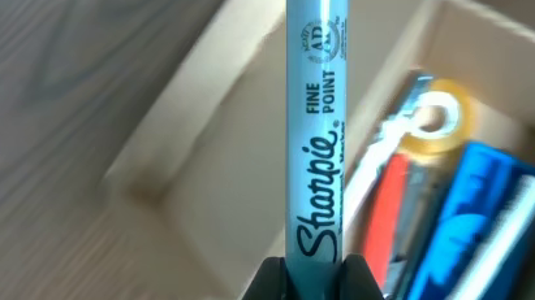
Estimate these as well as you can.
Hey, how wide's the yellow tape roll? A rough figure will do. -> About 0.04 metres.
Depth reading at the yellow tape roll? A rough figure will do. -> About 0.29 metres.
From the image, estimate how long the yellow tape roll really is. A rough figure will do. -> About 0.06 metres.
